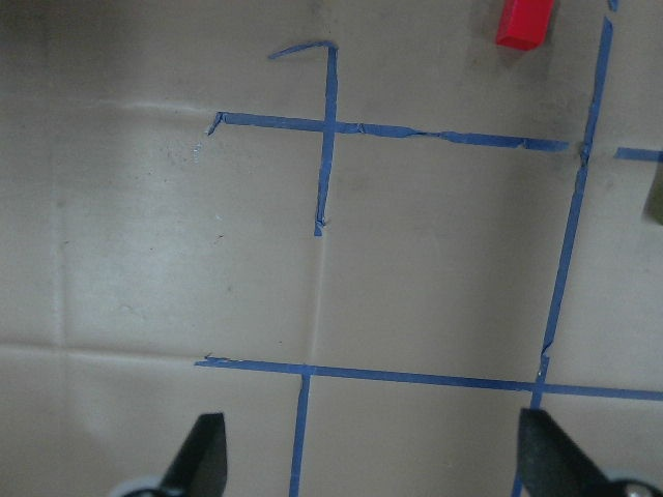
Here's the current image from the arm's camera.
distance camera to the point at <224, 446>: 15 cm
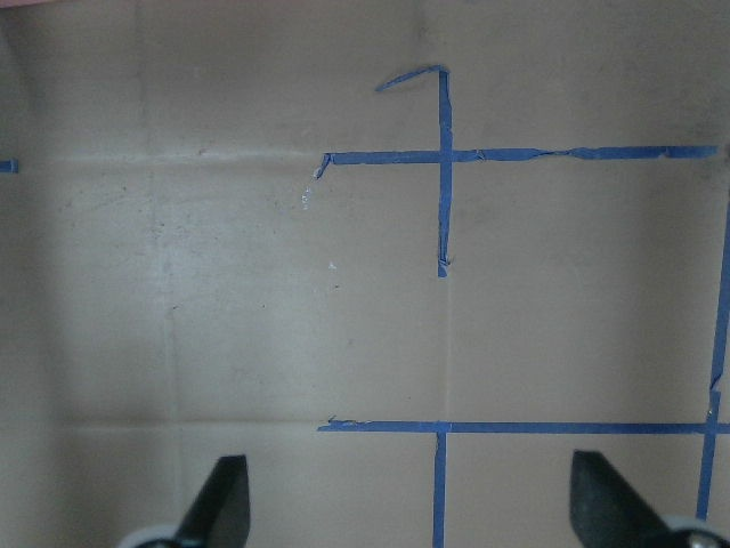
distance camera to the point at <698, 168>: 44 cm
